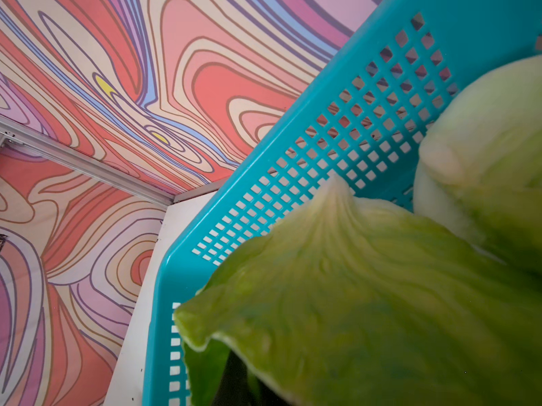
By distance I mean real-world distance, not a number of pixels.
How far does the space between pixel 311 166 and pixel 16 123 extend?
624 mm

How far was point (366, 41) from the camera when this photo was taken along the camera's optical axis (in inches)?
5.96

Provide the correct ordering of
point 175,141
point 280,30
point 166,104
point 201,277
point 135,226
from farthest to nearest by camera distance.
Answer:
point 135,226, point 175,141, point 166,104, point 201,277, point 280,30

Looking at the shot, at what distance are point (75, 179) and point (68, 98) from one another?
24.4 cm

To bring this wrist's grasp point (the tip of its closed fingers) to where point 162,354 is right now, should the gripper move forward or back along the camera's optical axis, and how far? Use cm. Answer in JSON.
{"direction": "forward", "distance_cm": 10.0}

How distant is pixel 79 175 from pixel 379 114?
0.649m

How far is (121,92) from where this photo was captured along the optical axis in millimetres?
313

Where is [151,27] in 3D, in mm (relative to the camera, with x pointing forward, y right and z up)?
(223, -123, 169)

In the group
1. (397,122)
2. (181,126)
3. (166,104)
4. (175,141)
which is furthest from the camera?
(175,141)

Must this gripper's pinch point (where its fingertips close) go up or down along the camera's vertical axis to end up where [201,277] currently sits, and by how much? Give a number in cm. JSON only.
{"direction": "down", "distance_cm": 2.8}

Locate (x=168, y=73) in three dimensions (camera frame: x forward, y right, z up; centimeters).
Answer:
(27.0, -12.7, 14.9)

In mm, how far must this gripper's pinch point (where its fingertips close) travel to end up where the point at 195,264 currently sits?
170

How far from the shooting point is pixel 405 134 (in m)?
0.186

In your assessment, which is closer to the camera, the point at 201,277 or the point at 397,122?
the point at 397,122

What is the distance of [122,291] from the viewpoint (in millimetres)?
560

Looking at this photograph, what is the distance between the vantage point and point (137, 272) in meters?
0.591

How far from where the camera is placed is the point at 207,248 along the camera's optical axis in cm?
23.7

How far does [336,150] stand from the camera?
0.186 m

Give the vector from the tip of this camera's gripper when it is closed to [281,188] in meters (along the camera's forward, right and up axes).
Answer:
(0.107, 0.016, 0.063)

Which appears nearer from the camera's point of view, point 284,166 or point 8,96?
point 284,166

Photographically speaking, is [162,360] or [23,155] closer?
[162,360]

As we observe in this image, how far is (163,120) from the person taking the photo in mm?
354

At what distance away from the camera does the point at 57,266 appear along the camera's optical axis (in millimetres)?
473

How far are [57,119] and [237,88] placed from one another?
398 mm

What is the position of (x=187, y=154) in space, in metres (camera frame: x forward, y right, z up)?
(0.433, -0.165, 0.088)

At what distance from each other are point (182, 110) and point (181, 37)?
4.26 inches

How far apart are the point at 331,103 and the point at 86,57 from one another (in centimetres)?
31.5
